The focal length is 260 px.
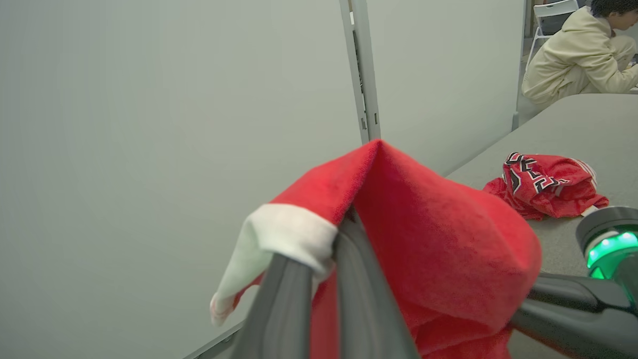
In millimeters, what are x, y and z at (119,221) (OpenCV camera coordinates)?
(-409, 87, 512)

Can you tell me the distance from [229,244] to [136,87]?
0.40 metres

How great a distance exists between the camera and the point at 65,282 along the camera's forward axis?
19.03 inches

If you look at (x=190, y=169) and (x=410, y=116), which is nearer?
(x=190, y=169)

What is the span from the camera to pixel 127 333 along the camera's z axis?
0.57 meters

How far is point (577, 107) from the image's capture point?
0.80 meters

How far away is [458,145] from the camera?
1.09 m

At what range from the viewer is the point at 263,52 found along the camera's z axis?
0.56 m

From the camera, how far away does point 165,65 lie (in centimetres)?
46.7

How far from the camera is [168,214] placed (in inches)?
22.06

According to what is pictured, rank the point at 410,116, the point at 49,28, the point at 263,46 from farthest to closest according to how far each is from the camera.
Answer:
1. the point at 410,116
2. the point at 263,46
3. the point at 49,28

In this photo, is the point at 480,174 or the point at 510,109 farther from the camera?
the point at 510,109

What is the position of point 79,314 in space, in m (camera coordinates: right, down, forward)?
(-0.512, 0.288, 0.508)

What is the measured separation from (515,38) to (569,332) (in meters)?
1.39

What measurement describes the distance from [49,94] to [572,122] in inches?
47.95

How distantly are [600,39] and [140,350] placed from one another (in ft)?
7.08

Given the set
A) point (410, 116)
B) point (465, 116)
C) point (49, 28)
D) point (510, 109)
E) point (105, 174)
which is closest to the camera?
point (49, 28)

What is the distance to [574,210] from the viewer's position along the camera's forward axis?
42.8cm

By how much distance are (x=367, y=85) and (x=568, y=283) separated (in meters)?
0.71

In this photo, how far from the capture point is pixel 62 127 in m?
0.41

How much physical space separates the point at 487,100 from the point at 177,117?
120.0cm

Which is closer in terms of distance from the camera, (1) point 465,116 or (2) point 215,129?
(2) point 215,129

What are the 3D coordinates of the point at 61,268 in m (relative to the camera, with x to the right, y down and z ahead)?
(-0.510, 0.176, 0.475)
